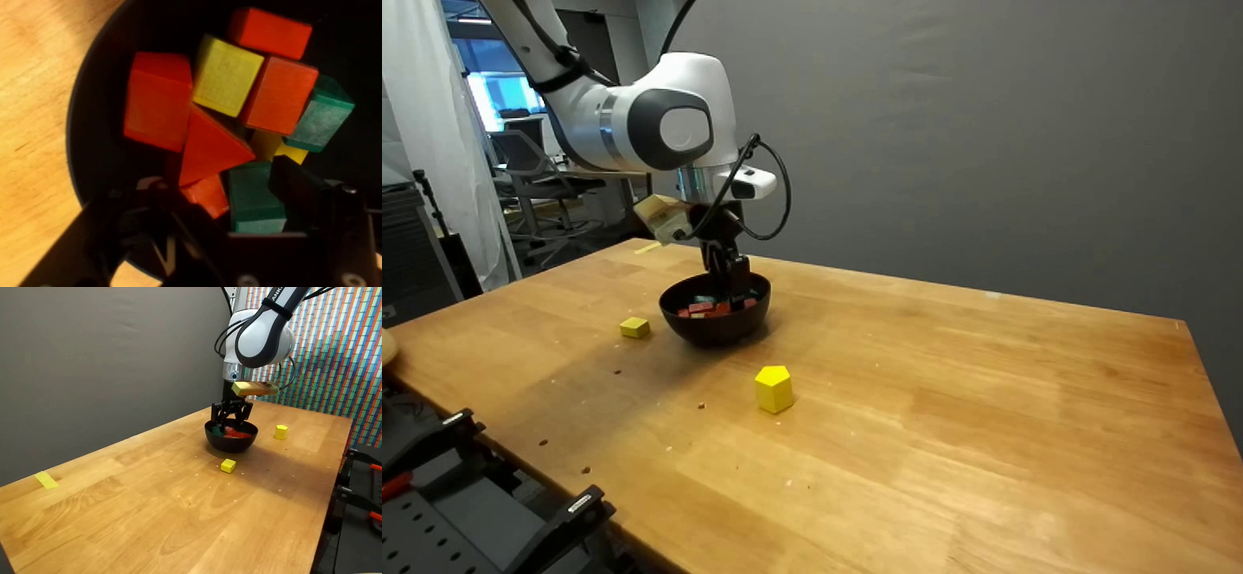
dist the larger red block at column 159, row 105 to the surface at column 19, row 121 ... 4 inches.
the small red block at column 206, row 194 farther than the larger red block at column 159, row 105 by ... 1 inch.
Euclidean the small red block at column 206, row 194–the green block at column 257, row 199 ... 1 inch.
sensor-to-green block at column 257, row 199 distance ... 7 inches.
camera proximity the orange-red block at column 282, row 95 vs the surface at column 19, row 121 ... The orange-red block at column 282, row 95.
